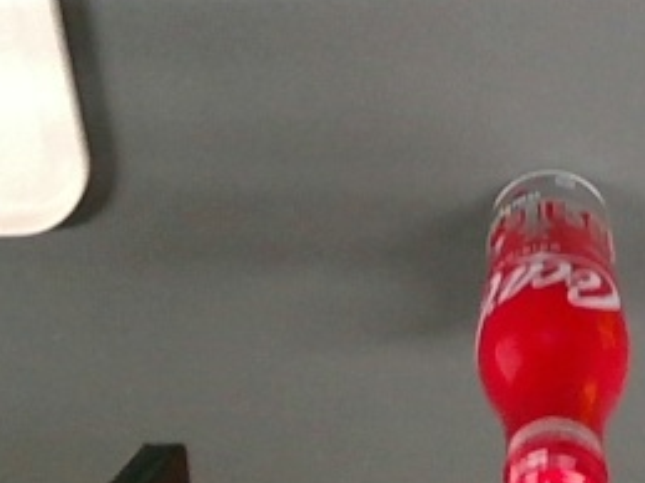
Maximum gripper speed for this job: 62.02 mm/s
In this picture, how far from the camera is the coke bottle @ (554,359)? Round it.
Answer:
28 cm
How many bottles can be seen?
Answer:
One
What's the depth of point (464,190) in this frame? Round it.
Answer:
41 cm
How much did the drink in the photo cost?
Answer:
Can't tell from the photo
depth from camera for point (3,28)
Round it.
Answer:
42 cm
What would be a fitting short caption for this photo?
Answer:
Soda bottle on a grey surface
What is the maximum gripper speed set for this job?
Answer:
62.02 mm/s
